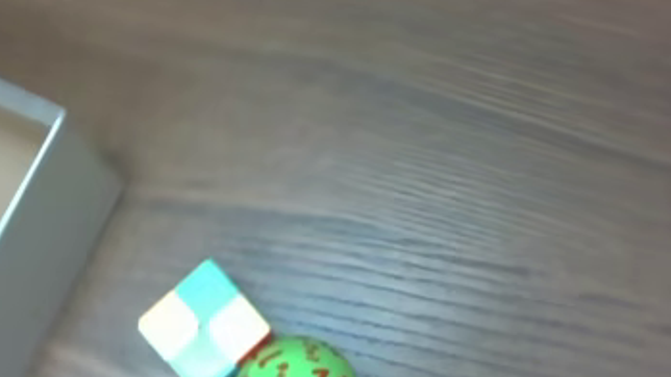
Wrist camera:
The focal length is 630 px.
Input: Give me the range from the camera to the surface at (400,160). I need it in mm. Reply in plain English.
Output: The distance from the camera to the surface at (400,160) is 394 millimetres.
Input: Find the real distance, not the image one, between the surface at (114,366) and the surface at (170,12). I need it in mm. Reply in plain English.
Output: The surface at (114,366) and the surface at (170,12) are 237 millimetres apart.
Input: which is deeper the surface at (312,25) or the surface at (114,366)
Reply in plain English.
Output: Between the surface at (312,25) and the surface at (114,366), the object deeper in the scene is the surface at (312,25).
